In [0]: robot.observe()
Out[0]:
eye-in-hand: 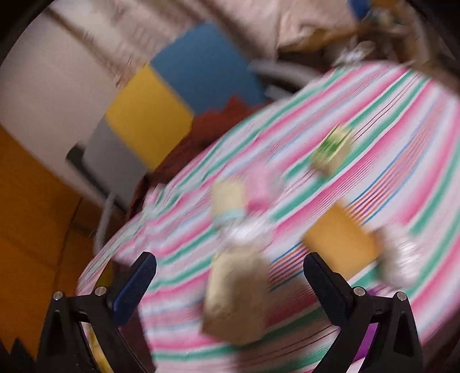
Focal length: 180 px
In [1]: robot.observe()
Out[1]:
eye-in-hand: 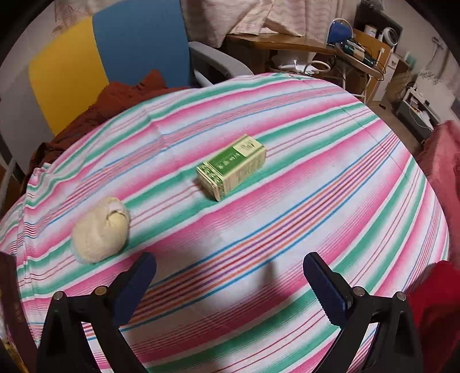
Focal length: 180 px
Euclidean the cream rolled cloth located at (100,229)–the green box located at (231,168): 0.139 m.
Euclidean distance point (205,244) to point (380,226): 0.213 m.
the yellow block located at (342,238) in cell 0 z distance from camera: 0.137 m.
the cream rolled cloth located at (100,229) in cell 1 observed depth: 0.133 m.
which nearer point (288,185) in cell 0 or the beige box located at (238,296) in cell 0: The beige box located at (238,296) in cell 0.
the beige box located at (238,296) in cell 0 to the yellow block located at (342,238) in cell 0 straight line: 0.110 m.
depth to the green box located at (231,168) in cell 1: 0.165 m.
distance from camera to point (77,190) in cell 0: 1.180 m.
